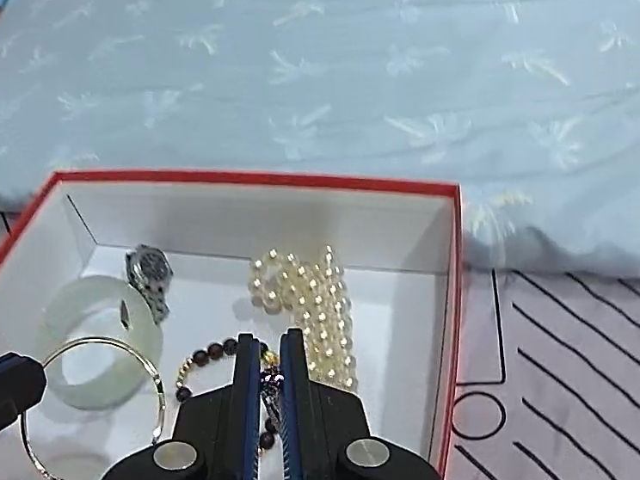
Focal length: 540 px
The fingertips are 115 mm off the bed.
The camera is 232 mm above the bed.
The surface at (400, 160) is 31 mm above the bed.
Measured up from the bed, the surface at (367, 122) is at 32 mm.
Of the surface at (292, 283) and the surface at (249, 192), the surface at (292, 283) is lower.
